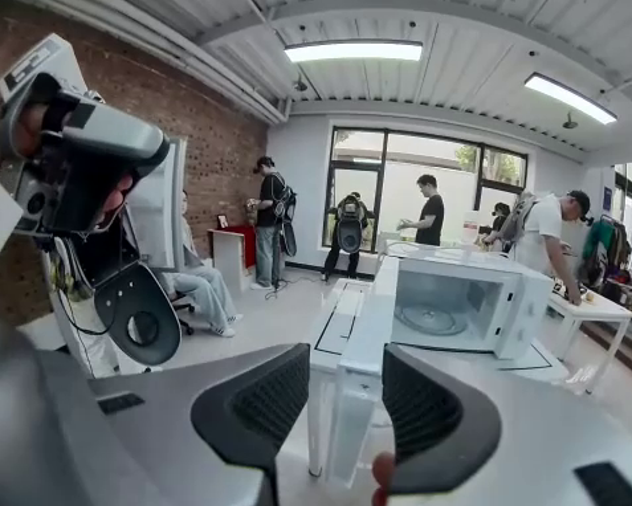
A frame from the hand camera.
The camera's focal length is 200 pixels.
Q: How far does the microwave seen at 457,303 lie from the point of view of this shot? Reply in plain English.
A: The camera sees the microwave seen at 457,303 at a depth of 583 millimetres.
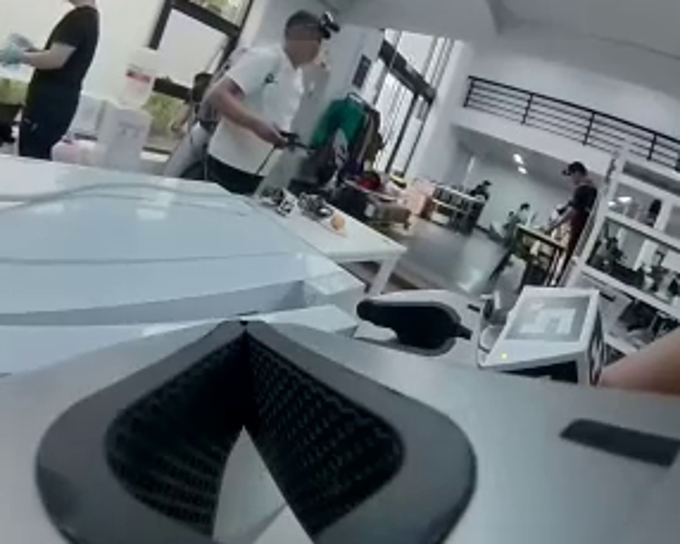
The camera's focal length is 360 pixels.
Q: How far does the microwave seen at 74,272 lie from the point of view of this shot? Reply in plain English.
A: The camera sees the microwave seen at 74,272 at a depth of 215 millimetres.
